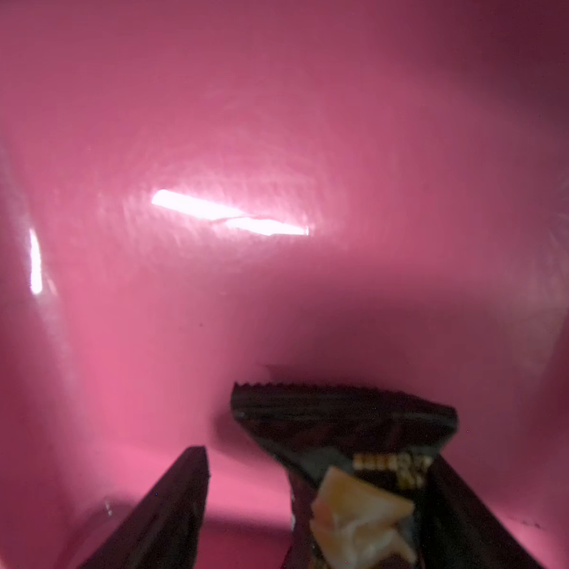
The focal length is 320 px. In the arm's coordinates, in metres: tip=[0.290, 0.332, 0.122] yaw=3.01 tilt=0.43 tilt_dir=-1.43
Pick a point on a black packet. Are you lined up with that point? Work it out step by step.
Black packet: at (357, 441)
Where the gripper would land: (308, 462)
Error right in the image ≈ 0.013 m
Error up in the image ≈ 0.016 m
Image right, in the arm's axes = (cos(yaw), sin(yaw)) = (cos(3.01), sin(3.01)) = (-0.991, 0.131)
Image up, in the arm's axes = (-sin(yaw), cos(yaw)) = (-0.131, -0.991)
Move = error right × image right + error up × image up = 0.013 × (-0.991, 0.131) + 0.016 × (-0.131, -0.991) = (-0.015, -0.014) m
New position = tip + move = (0.290, 0.332) + (-0.015, -0.014) = (0.275, 0.318) m
Distance to move = √((-0.015)² + (-0.014)²) = 0.021 m
Lined up (within 0.02 m)? 0.021 ≥ 0.02, so no
